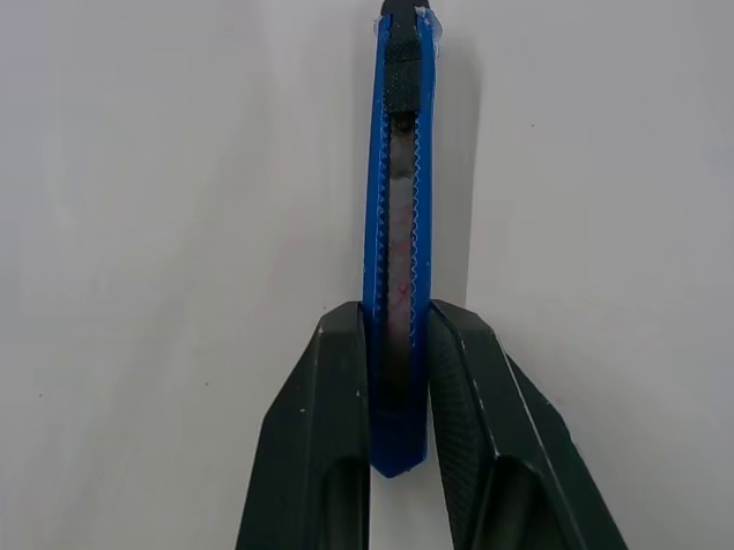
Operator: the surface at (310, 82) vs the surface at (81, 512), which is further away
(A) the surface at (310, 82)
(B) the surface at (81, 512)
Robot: A
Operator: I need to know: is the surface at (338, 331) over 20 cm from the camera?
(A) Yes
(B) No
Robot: B
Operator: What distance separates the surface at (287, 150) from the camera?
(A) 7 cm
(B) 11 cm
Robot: B
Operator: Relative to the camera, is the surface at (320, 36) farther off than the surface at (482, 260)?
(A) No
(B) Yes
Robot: B
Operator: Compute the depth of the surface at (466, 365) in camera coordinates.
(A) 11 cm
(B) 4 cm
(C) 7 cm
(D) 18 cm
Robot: C
